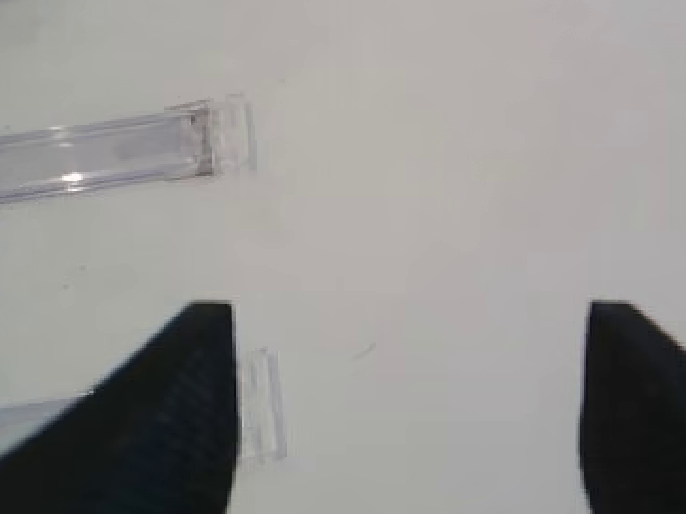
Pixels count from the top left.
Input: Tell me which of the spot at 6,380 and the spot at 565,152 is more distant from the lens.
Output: spot at 565,152
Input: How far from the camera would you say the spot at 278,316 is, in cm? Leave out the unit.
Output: 32.2
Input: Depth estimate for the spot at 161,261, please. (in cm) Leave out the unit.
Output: 33.5
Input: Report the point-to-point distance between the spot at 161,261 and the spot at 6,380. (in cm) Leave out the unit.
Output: 6.2
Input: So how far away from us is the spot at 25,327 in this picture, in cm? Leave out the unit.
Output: 32.1
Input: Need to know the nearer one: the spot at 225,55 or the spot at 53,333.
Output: spot at 53,333
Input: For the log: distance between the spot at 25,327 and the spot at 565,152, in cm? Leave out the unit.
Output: 20.9
